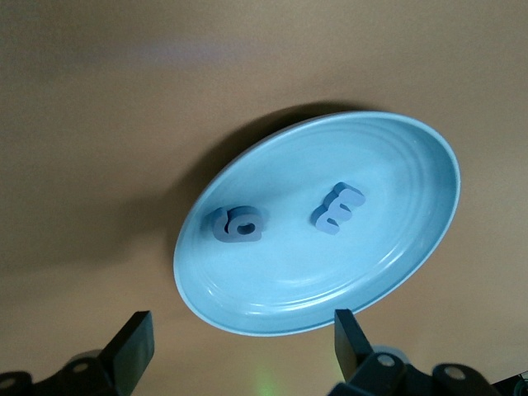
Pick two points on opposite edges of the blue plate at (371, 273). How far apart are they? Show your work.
Real size ≈ 18.5 cm
Edge pixels: (176, 284), (456, 161)
Apparent size = √((456 - 176)² + (284 - 161)²) = 306 px
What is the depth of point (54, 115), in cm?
14.3
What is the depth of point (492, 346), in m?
0.523
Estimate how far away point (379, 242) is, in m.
0.252
